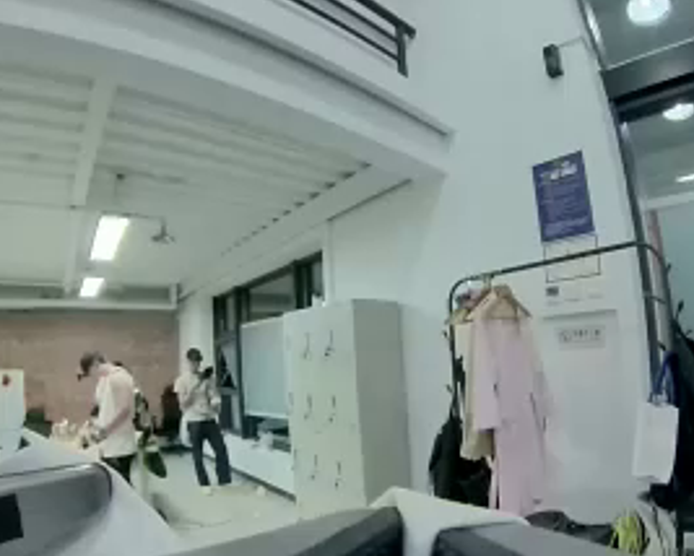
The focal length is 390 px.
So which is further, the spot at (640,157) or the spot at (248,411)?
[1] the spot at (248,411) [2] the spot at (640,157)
[1]
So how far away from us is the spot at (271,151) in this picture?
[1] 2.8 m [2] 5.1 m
[1]
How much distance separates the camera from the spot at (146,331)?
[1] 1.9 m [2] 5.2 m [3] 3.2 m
[2]
